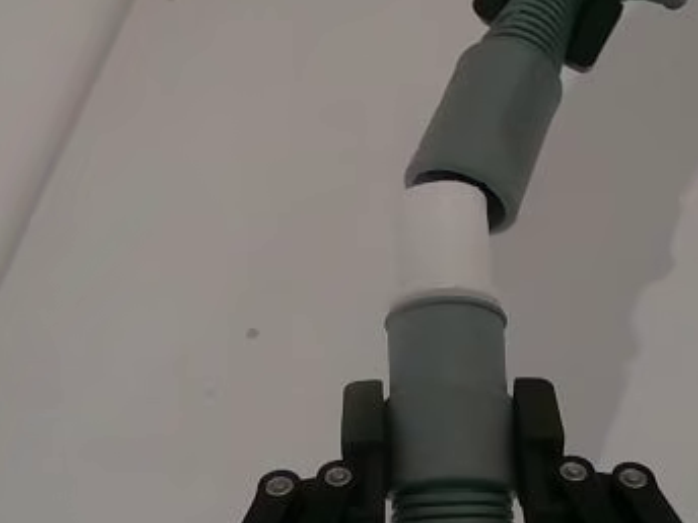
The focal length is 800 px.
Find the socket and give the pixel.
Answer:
(485, 130)

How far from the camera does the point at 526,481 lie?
0.442 ft

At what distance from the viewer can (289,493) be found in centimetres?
13.1

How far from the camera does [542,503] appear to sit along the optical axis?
0.13 meters

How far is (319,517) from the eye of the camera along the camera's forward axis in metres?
0.12
